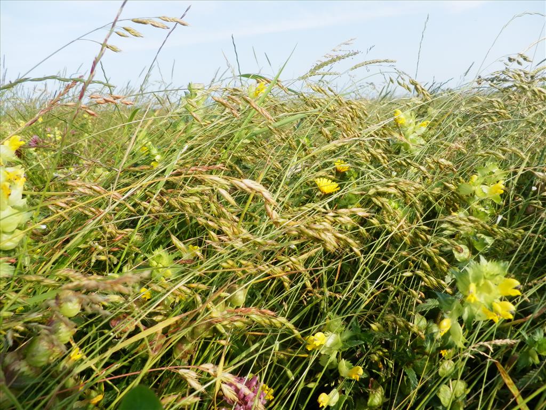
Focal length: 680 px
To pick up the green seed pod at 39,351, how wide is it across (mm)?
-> 14 mm
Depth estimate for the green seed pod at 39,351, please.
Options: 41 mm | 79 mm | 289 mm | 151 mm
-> 289 mm
